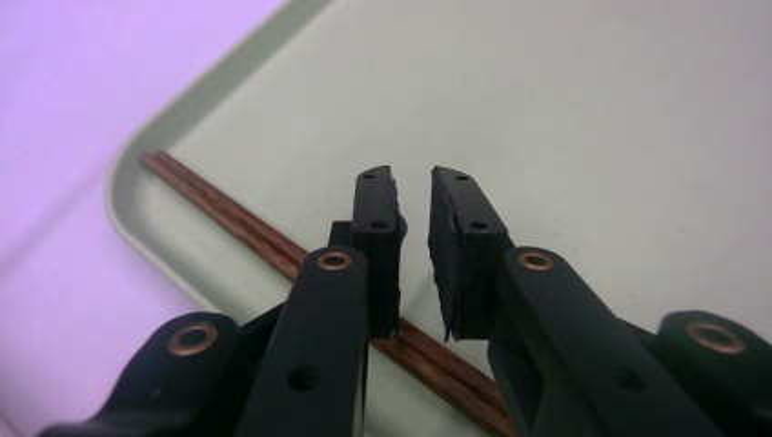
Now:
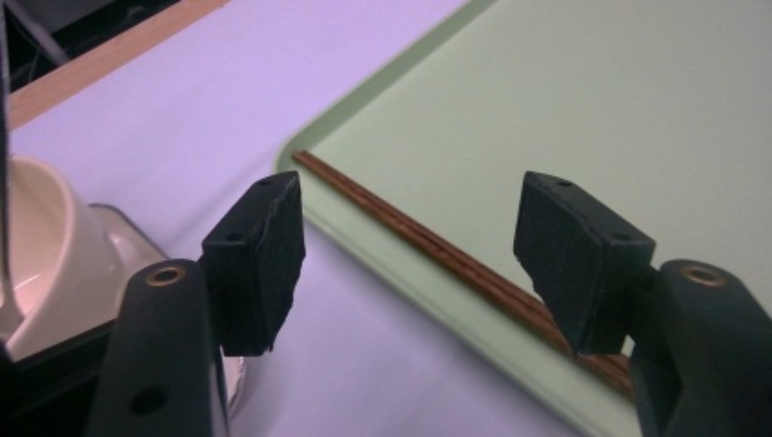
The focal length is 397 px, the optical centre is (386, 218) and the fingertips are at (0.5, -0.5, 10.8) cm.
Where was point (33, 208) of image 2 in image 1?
out of view
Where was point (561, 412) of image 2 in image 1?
out of view
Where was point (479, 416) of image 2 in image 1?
out of view
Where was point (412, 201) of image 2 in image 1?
[313, 219]
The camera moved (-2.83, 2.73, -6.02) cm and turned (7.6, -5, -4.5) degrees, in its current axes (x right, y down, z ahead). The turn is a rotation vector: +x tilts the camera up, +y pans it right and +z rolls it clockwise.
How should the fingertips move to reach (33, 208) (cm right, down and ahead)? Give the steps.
Match in image 1: out of view, so can't triangulate
Depth ≈ 17.3 cm
Right of the camera ≈ -15.6 cm
Down from the camera ≈ -0.5 cm
From the fingertips = (right, down, depth) - fingertips = (-15.6, -0.5, 17.3) - (0.5, -0.5, 10.8) = (-16.1, 0.0, 6.5) cm
Would closing now pinch that exact spot? no
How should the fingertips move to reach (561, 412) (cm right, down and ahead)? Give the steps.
Match in image 1: out of view, so can't triangulate
Depth ≈ 13.7 cm
Right of the camera = (x - centre x) × depth / focal length = (561 - 386) × 13.7 / 397 = 6.0 cm
Down from the camera = (y - centre y) × depth / focal length = (412 - 218) × 13.7 / 397 = 6.7 cm
From the fingertips = (right, down, depth) - fingertips = (6.0, 6.7, 13.7) - (0.5, -0.5, 10.8) = (5.5, 7.2, 2.9) cm
Would closing now pinch that exact spot? no
